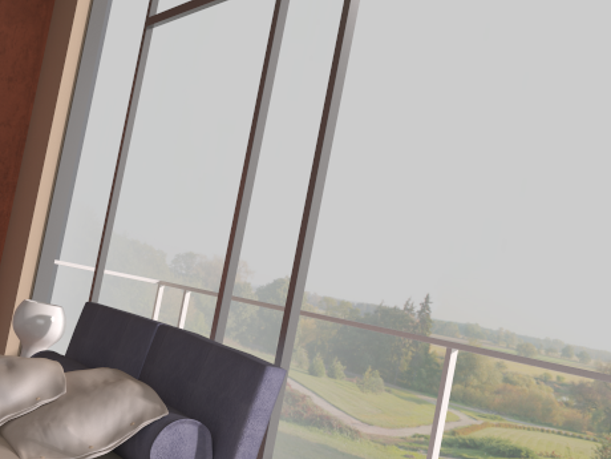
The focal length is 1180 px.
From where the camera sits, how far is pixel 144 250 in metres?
24.5

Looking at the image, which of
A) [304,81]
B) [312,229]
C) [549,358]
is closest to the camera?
[312,229]

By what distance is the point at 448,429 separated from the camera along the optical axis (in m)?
22.9

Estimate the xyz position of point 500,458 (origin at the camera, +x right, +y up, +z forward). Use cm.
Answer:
(362, -428, 2271)

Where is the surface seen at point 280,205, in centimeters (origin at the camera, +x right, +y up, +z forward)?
(-51, 49, 2402)

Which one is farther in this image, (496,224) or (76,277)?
(76,277)

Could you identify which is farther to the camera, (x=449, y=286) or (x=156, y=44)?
(x=156, y=44)

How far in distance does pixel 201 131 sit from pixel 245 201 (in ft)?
66.3

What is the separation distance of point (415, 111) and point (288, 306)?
65.3ft

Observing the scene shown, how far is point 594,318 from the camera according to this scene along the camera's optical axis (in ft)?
74.3

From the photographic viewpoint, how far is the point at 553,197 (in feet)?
75.4

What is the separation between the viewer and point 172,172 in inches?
967

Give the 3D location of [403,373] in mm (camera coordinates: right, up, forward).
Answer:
(1866, -2775, 23213)

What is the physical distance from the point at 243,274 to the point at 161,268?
5.84 feet

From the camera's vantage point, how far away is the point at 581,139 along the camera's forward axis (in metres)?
23.0

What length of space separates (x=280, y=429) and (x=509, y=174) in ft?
21.9

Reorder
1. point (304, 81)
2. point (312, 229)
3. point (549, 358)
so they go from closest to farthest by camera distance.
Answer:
point (312, 229), point (549, 358), point (304, 81)

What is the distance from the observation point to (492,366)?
22.9 m

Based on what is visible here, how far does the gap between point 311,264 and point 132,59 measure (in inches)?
233

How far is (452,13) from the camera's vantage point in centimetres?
2373

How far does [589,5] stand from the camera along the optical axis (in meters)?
23.2

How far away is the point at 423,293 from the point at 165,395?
65.3ft

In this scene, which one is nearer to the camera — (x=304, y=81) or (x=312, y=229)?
(x=312, y=229)
